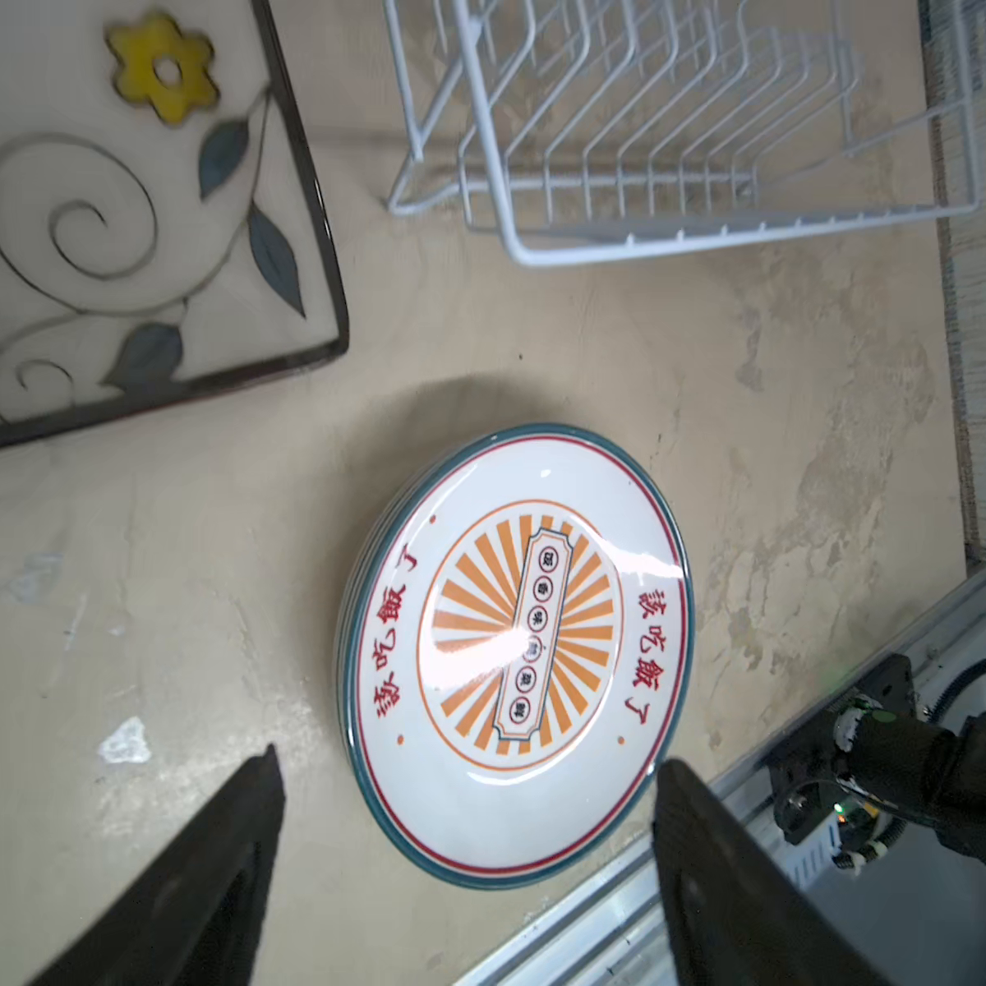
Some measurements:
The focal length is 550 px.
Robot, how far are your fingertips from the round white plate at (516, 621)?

18.4cm

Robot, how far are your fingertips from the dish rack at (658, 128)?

37.2cm

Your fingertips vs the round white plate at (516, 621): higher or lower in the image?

lower

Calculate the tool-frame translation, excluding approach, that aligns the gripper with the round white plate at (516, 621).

2.2cm right, then 9.7cm down

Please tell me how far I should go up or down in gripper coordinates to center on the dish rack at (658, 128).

11.5cm up

